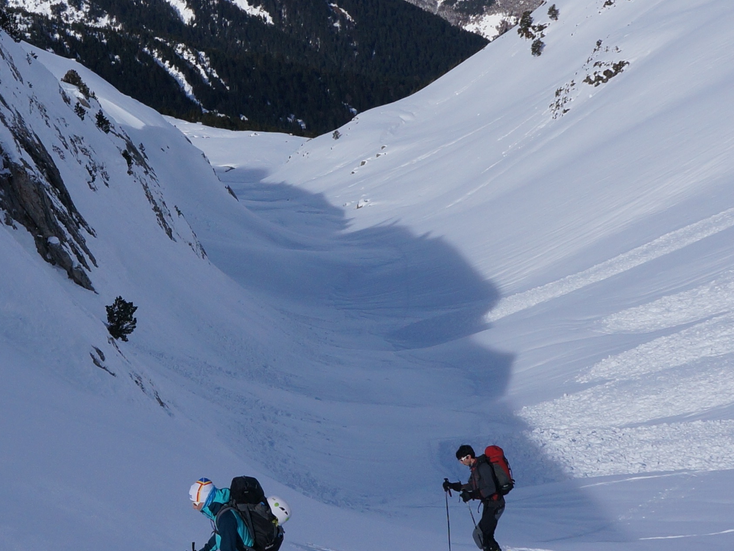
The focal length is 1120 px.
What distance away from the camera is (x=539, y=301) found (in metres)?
33.0

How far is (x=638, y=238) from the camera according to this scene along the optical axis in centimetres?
3329

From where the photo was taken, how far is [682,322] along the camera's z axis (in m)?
26.8

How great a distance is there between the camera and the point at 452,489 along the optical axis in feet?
48.3

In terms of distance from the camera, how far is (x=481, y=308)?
35350mm

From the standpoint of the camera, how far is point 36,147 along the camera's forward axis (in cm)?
3066

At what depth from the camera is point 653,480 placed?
2139 centimetres

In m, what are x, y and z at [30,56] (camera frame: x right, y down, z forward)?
(-13.21, -8.58, 42.14)

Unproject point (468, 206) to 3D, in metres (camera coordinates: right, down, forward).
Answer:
(4.08, -2.93, 47.23)

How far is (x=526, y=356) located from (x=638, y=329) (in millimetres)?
3106

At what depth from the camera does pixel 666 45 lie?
48911 millimetres

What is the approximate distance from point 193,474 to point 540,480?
29.2ft

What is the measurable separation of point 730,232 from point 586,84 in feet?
73.8

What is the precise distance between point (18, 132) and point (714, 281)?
1834 cm

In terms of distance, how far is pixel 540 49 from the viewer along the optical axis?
62.0 metres

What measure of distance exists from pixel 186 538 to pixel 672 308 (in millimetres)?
17529

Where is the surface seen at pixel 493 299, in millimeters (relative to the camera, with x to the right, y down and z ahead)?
(3779, 669, 35435)
